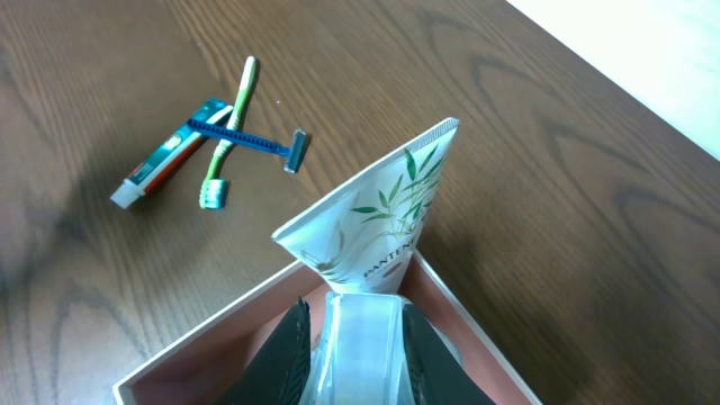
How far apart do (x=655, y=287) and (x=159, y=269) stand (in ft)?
1.425

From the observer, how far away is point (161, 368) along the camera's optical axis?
22.7cm

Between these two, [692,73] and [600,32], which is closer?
[692,73]

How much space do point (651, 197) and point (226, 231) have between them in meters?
0.404

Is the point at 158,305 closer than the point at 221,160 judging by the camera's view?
Yes

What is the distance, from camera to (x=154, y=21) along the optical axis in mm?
451

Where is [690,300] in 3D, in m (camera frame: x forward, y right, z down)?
(0.307, 0.283, 0.085)

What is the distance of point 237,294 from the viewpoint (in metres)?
0.315

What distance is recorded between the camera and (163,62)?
42.3 cm

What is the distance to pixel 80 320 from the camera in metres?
0.307

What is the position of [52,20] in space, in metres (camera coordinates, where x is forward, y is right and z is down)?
(0.454, -0.382, -0.226)

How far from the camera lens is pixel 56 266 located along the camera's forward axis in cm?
32.7

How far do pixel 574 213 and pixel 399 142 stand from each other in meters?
0.179

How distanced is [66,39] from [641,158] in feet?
2.172

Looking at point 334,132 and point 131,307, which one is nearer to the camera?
point 131,307

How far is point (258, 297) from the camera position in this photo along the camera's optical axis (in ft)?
0.772

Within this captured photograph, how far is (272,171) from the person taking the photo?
36.3 centimetres

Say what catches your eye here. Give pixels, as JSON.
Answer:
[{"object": "white Pantene tube", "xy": [377, 219]}]
